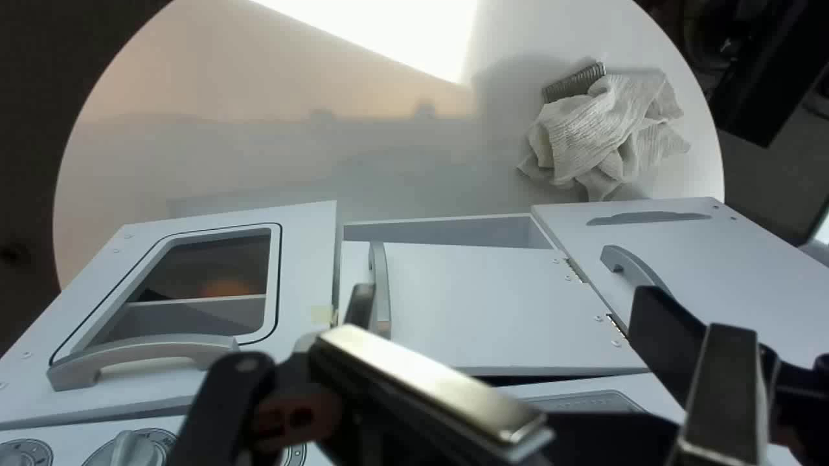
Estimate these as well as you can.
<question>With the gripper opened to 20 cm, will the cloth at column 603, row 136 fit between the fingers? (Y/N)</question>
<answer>Y.</answer>
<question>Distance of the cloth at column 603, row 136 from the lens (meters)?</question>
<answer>Roughly 0.576 m.</answer>
